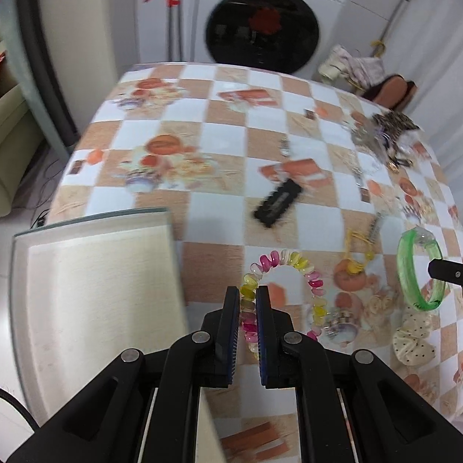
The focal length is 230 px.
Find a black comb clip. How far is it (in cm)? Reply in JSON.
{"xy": [277, 203], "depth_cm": 27.9}
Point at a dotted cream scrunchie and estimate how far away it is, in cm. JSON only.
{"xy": [413, 337], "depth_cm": 20.9}
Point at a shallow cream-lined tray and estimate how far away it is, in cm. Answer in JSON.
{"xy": [97, 289], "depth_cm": 20.1}
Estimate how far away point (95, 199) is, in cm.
24.1
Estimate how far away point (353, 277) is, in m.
0.264
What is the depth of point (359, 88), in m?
0.721
